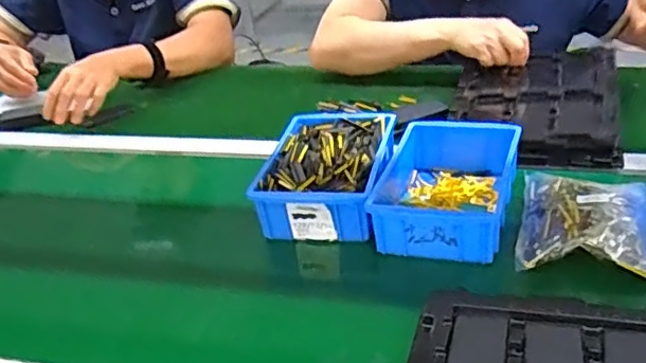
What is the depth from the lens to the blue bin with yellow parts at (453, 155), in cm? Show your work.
Edge pixels: (366, 200), (510, 199)
Actual size across the line of sight ≈ 16.5 cm
Apparent size = √((510 − 366)² + (200 − 199)²) = 144 px
Focal length ≈ 610 px
Depth = focal length × actual size / apparent size = 610 × 16.5 / 144 = 69.9 cm
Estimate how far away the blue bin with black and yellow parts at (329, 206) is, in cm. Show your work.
Edge pixels: (263, 234), (395, 115)
Actual size across the line of sight ≈ 21.7 cm
Apparent size = √((395 − 263)² + (234 − 115)²) = 178 px
Depth = focal length × actual size / apparent size = 610 × 21.7 / 178 = 74.4 cm
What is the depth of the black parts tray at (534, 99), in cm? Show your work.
Edge pixels: (450, 107), (618, 107)
Actual size across the line of sight ≈ 24.1 cm
Apparent size = 618 − 450 = 168 px
Depth = focal length × actual size / apparent size = 610 × 24.1 / 168 = 87.5 cm
